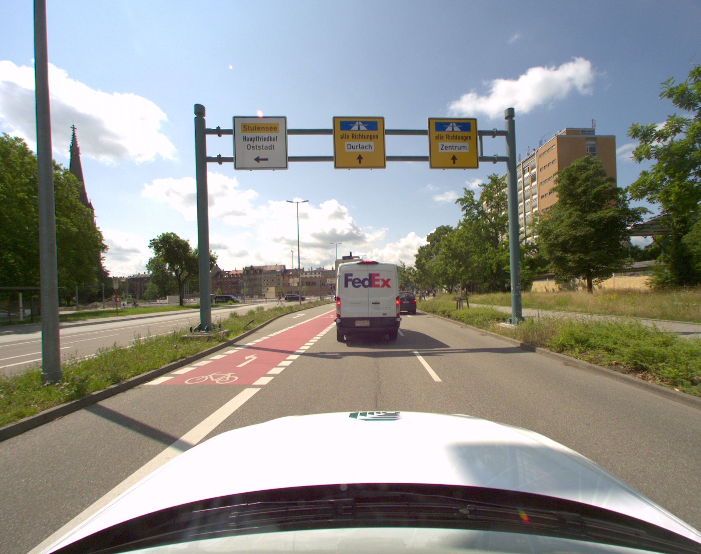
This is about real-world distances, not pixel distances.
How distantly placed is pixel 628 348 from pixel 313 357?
634 cm

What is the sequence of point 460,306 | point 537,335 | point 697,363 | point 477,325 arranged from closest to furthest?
1. point 697,363
2. point 537,335
3. point 477,325
4. point 460,306

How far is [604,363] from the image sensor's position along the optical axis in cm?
569

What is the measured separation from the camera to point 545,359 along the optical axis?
21.8 ft

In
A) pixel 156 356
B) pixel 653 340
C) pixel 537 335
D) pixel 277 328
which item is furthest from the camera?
pixel 277 328

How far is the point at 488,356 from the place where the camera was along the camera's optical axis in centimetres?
711

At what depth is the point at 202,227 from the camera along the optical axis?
10.7 meters

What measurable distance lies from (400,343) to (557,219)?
22.9 meters

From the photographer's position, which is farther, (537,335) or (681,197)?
(537,335)

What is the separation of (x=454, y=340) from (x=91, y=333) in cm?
1966

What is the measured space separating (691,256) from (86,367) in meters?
32.2

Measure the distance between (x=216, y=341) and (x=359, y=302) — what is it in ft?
14.5

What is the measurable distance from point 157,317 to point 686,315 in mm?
36469

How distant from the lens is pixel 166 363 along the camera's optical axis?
683 centimetres

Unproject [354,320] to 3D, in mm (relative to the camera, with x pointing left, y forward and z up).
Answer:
(-140, 9298, -1302)

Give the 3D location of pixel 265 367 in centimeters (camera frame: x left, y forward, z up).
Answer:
(181, 676, -191)

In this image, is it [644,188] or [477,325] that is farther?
[477,325]

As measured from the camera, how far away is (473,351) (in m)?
7.85

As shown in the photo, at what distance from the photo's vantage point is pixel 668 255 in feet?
69.6

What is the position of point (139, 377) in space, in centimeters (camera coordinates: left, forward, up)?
(369, 566, -175)

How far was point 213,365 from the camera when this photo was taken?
6.90 metres

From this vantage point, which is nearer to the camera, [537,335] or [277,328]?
[537,335]

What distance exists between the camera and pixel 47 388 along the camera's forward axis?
4.81 meters
